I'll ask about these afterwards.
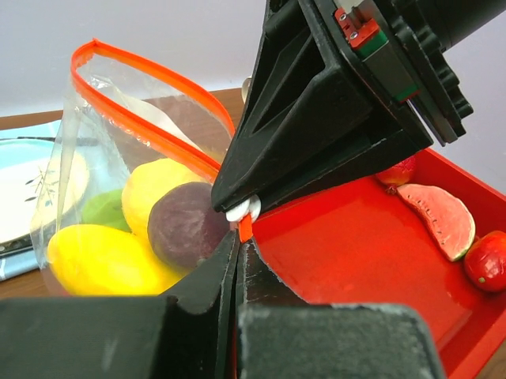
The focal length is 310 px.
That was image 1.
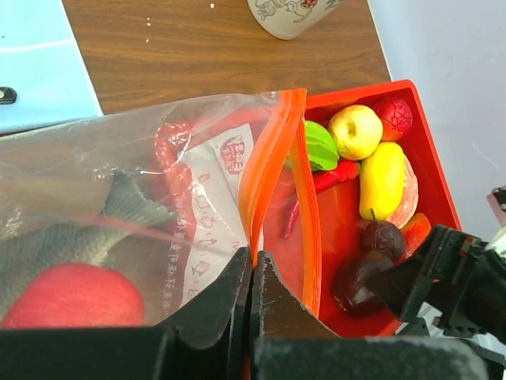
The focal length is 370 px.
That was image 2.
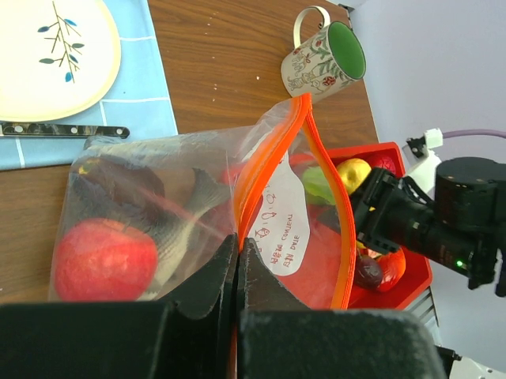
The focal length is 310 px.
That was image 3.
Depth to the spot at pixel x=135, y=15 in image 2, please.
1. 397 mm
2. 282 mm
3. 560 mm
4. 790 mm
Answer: 1
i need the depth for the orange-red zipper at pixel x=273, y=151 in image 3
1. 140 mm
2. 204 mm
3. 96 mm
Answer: 1
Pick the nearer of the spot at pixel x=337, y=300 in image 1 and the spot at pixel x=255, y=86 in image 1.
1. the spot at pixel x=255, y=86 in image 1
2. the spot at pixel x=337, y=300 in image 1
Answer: 1
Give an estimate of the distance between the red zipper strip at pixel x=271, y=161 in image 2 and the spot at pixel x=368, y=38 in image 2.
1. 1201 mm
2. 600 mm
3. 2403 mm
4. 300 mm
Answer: 2
